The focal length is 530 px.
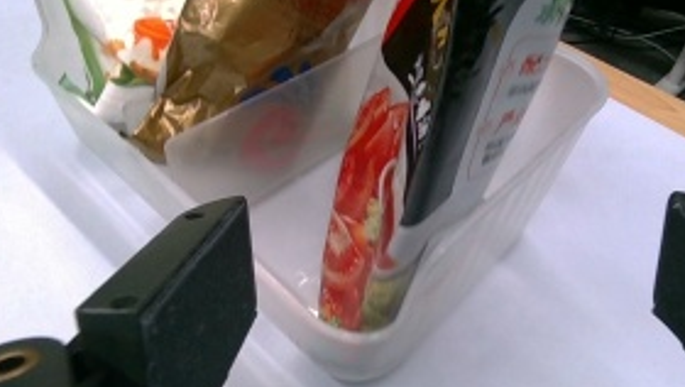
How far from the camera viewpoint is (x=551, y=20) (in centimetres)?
11.2

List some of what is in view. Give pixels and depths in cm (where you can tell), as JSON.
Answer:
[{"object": "crinkled gold foil packet", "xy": [258, 3], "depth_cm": 20.4}, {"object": "red-and-black pouch", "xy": [429, 113]}, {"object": "clear plastic tray", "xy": [466, 260]}]

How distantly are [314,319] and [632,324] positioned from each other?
0.496 feet

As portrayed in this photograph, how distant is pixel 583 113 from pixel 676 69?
1556mm

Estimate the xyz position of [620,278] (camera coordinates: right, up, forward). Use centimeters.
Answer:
(13.4, -4.1, 24.3)

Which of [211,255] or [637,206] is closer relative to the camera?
[211,255]

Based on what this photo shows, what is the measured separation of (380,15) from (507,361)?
0.180 meters

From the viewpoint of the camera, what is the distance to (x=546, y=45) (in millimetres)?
116

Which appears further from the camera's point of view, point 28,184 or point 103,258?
point 28,184

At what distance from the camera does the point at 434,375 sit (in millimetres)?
211

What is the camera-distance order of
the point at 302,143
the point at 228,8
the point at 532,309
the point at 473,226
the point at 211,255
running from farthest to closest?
the point at 302,143, the point at 532,309, the point at 228,8, the point at 473,226, the point at 211,255

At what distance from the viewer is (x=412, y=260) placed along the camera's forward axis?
0.142 metres

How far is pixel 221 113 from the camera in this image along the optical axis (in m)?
0.216

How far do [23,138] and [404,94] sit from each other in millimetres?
225

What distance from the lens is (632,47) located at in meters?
1.643

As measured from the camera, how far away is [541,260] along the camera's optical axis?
24.9cm

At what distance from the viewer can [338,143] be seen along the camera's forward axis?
11.54 inches

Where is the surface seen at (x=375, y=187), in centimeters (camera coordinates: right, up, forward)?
(1.2, 0.2, 18.9)
